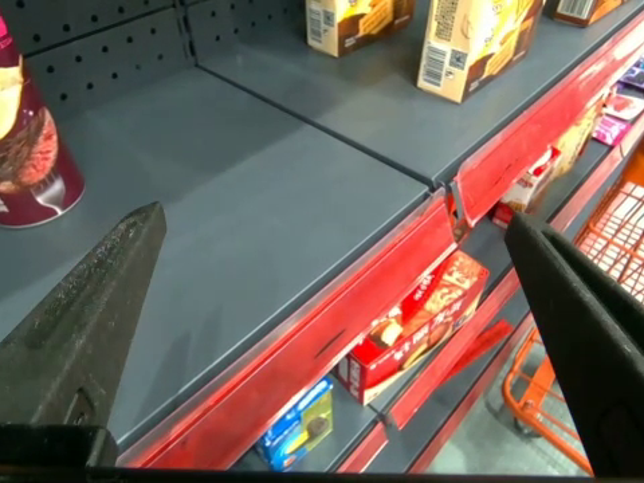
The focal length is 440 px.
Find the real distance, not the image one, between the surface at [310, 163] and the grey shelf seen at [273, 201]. Approximately 5 cm.
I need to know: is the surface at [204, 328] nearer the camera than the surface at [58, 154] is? Yes.
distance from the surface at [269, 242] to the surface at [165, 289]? Approximately 6 cm.
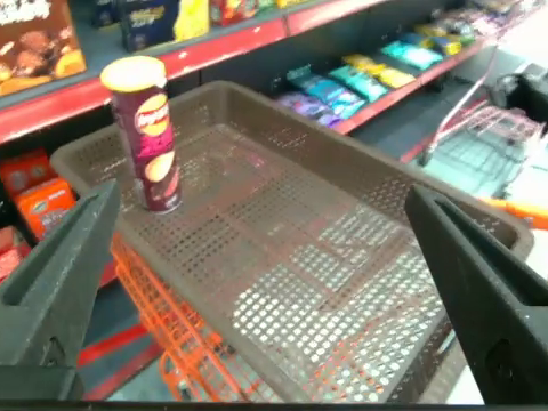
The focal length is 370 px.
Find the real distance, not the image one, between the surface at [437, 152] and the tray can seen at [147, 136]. Approximately 153 cm.
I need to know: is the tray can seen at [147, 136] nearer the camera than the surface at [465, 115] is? Yes.
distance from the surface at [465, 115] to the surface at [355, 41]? Approximately 77 cm.
